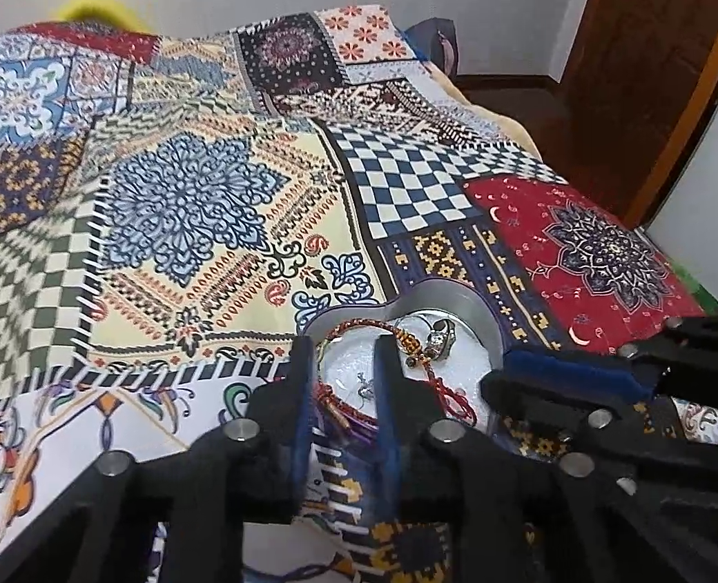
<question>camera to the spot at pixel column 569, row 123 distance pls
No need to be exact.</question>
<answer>The spot at pixel column 569, row 123 sits about 176 cm away.</answer>
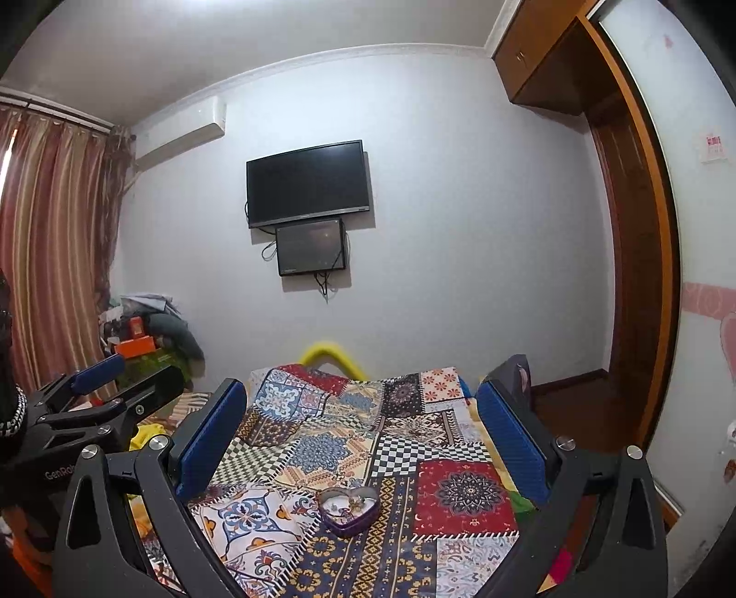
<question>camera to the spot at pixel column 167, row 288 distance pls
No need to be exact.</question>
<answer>The spot at pixel column 167, row 288 sits about 174 cm away.</answer>
